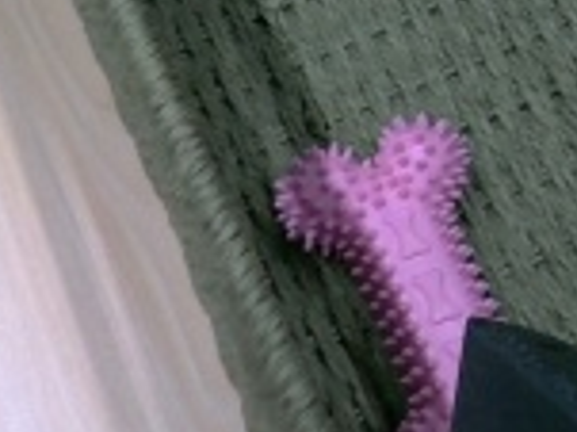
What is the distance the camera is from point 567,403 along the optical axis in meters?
0.084

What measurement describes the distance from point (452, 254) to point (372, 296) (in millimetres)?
25

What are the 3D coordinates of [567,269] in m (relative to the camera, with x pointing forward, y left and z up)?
(0.273, -0.083, -0.017)

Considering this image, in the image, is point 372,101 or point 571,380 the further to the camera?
point 372,101

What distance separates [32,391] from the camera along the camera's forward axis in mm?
261

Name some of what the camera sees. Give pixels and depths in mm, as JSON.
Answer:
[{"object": "pink spiky rubber toy", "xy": [406, 261], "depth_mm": 243}]

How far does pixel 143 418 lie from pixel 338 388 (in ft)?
0.202

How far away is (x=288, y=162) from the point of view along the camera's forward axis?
290mm

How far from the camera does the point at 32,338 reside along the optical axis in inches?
10.58

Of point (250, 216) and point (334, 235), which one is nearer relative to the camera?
point (334, 235)

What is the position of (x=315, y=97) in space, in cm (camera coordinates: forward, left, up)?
(30.0, -0.8, 4.0)

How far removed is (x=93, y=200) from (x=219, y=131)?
0.165 feet

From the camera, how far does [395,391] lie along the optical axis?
0.256 metres

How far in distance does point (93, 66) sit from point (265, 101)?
0.068 meters

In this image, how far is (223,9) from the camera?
0.318 metres

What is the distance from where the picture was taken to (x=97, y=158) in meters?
0.297

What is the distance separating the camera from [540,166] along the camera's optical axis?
28.9cm

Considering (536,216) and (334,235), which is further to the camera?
(536,216)
